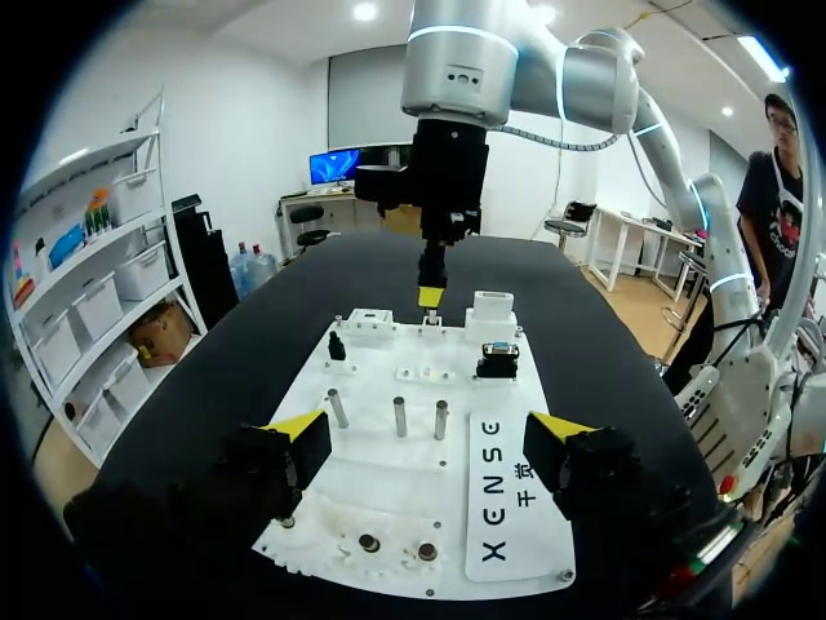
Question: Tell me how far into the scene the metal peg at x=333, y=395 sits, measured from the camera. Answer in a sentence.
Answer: That's 18.5 cm.

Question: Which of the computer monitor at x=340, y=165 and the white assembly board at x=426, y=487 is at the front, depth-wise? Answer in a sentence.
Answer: The white assembly board sits closer.

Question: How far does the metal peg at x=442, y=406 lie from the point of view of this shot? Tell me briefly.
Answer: About 17.7 cm.

